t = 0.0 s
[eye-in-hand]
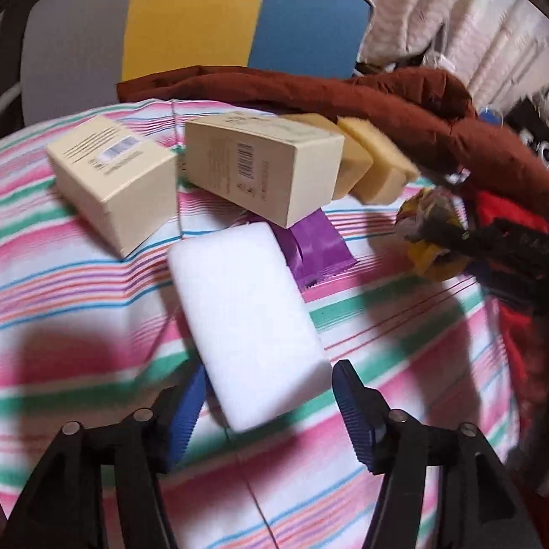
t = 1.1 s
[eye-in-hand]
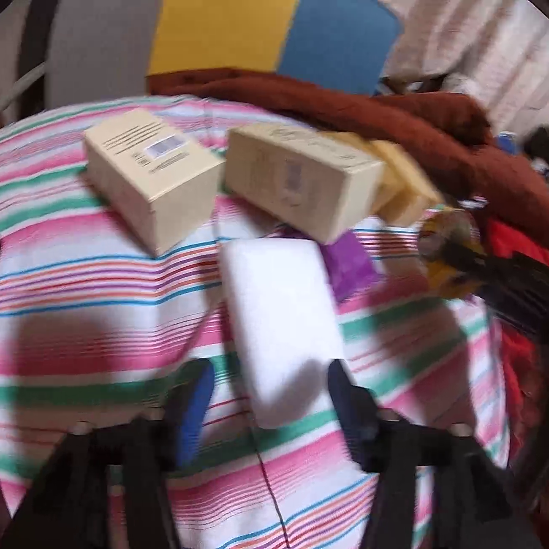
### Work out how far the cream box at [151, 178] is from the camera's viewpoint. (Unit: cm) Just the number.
11.1

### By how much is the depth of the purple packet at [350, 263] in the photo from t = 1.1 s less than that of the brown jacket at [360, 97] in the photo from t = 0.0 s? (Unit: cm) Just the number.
7.2

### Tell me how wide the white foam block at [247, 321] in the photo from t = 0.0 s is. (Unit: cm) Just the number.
5.6

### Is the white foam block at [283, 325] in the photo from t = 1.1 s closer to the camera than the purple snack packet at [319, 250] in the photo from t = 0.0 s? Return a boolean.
True

